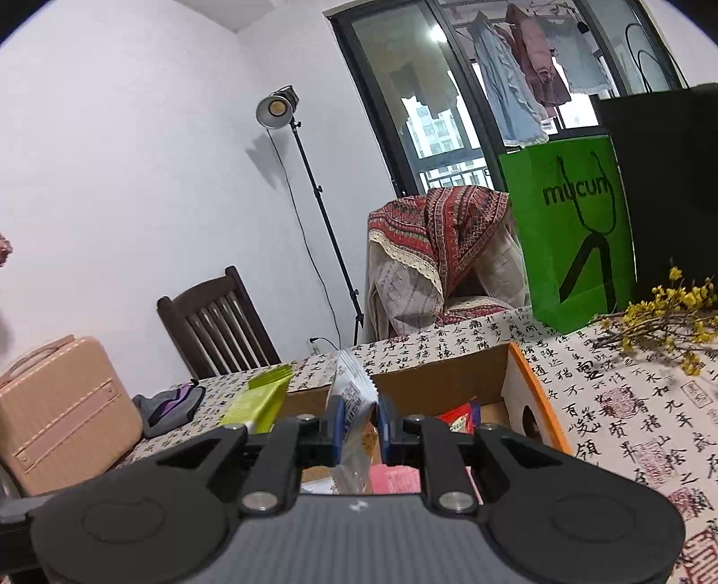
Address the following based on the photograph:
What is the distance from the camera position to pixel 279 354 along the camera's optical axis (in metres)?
1.417

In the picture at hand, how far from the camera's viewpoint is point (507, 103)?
1846 millimetres

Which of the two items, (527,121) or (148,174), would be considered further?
(527,121)

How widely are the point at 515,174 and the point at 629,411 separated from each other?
344mm

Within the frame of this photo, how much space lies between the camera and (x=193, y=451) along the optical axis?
0.246 feet

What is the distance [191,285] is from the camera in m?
1.000

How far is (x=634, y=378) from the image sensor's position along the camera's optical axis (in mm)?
276

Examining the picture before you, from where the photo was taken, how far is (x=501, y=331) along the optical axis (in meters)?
0.508

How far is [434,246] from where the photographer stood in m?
1.016

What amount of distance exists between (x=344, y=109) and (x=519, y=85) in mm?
1353

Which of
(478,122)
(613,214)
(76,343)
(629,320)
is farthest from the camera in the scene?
(478,122)

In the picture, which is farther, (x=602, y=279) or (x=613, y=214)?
(x=602, y=279)

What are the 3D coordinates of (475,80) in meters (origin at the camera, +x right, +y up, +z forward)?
(0.662, 1.403, 1.453)

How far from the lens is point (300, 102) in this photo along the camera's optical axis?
1546 mm

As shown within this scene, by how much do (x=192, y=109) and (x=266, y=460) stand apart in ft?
5.193

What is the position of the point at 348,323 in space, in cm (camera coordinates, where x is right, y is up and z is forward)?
(-6.3, 0.8, 187.6)

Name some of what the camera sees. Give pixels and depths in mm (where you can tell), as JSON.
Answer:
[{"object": "studio lamp", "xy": [278, 108], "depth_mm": 1353}, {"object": "red packet", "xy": [460, 418], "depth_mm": 271}, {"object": "green paper bag", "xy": [575, 225], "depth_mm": 373}, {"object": "thin white snack packet", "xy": [355, 395], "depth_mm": 124}, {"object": "pink suitcase", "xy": [63, 409]}]

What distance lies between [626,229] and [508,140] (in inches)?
83.39
